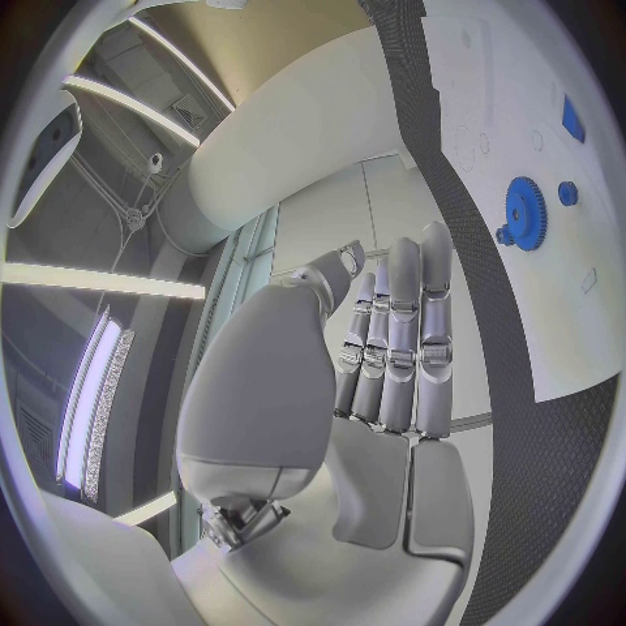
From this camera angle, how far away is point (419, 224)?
3.342ft

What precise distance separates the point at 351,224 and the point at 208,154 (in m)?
1.173

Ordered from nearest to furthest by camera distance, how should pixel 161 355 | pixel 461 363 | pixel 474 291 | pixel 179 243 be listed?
pixel 474 291 < pixel 461 363 < pixel 161 355 < pixel 179 243

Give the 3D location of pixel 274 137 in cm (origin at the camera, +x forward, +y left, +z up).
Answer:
(90.7, 26.7, 92.6)

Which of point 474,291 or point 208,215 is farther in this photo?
point 208,215

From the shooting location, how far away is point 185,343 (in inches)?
47.11

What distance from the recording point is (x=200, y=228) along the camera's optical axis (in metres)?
1.409

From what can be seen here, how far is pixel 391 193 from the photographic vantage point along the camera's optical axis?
1.198 m

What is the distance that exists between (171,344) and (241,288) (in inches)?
34.08

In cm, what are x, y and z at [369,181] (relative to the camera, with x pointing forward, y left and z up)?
(134.4, -47.3, 94.3)

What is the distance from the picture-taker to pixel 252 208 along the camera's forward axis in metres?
1.387

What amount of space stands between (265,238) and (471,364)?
6.941 ft

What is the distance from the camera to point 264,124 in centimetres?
83.2

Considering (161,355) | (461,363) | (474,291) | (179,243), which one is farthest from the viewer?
(179,243)

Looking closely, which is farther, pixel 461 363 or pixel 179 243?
pixel 179 243

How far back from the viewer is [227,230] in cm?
155.1

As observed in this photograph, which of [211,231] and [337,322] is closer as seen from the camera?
[337,322]

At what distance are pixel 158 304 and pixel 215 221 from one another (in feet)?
2.571

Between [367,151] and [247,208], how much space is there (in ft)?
3.405

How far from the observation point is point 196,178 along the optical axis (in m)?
1.054

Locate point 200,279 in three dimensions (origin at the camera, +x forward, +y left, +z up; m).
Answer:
(1.628, 1.225, 0.308)

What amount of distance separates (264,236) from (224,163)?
3.286ft

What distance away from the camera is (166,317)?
3.863 ft
